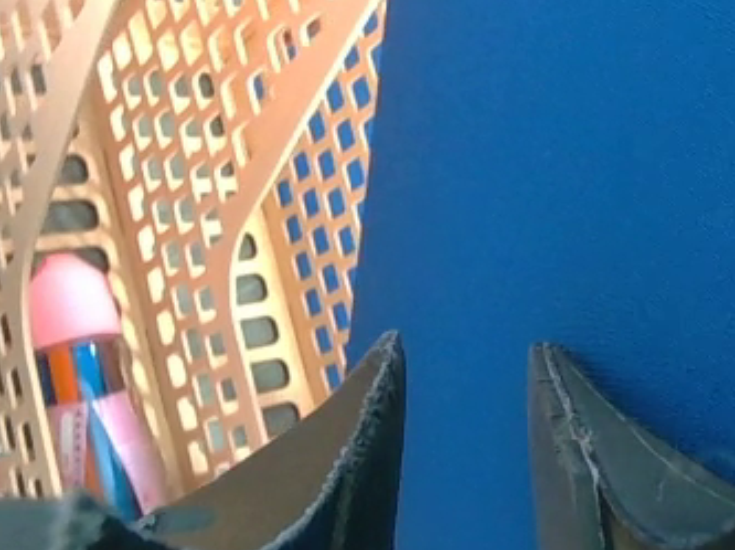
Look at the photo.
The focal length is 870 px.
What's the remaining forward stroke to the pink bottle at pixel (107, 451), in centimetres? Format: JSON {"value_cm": 8.1}
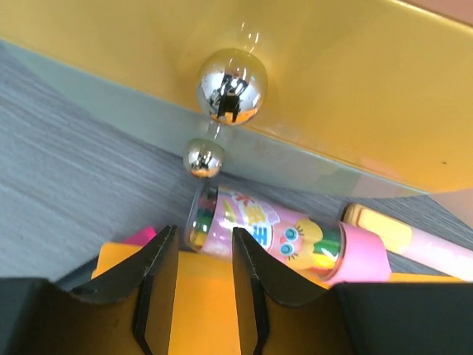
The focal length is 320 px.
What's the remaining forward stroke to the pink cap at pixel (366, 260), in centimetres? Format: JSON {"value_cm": 1.4}
